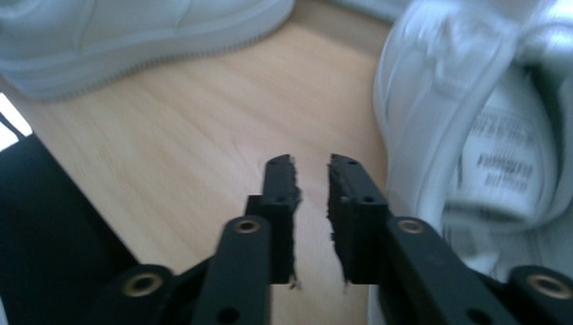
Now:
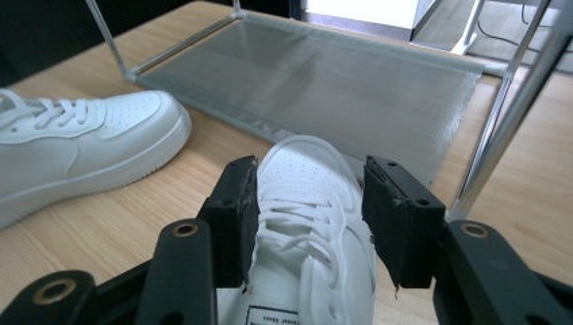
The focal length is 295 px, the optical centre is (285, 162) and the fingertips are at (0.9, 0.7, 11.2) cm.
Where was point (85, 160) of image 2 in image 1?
[198, 6]
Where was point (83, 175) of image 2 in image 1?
[193, 26]
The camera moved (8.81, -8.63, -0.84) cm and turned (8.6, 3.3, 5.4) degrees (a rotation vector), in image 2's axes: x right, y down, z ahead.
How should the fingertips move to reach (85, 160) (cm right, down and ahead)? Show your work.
In image 1: (198, 6)
Lens distortion: small
With the camera's turn undone = (198, 6) rotated by (-8.6, -3.3, -5.4) degrees = (174, 65)
Disparity in y = 65 - 160 = -95 px
Pixels from centre = 65 - 162 = -97 px
Depth = (focal length * move down - pixels from centre * move ahead) / disparity = (295 * (-8.63) - (-97) * (-0.84)) / (-95) = (-2545.85 - 81.48) / (-95) = -2627.33 / (-95) = 27.7 cm
Right of the camera: about -19.0 cm
Down from the camera: about -0.1 cm
From the fingertips = (right, down, depth) - fingertips = (-19.0, -0.1, 27.7) - (0.9, 0.7, 11.2) = (-19.9, -0.8, 16.5) cm
Between the fingers? no
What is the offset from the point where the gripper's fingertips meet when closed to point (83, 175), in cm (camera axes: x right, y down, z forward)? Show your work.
In image 1: (193, 26)
Lens distortion: small
With the camera's turn undone = (193, 26) rotated by (-8.6, -3.3, -5.4) degrees = (169, 84)
Disparity in y = 84 - 175 = -91 px
Pixels from centre = 84 - 162 = -78 px
Depth = (focal length * move down - pixels from centre * move ahead) / disparity = (295 * (-8.63) - (-78) * (-0.84)) / (-91) = (-2545.85 - 65.52) / (-91) = -2611.37 / (-91) = 28.7 cm
Right of the camera: about -19.9 cm
Down from the camera: about 1.3 cm
From the fingertips = (right, down, depth) - fingertips = (-19.9, 1.3, 28.7) - (0.9, 0.7, 11.2) = (-20.8, 0.6, 17.5) cm
Between the fingers? no
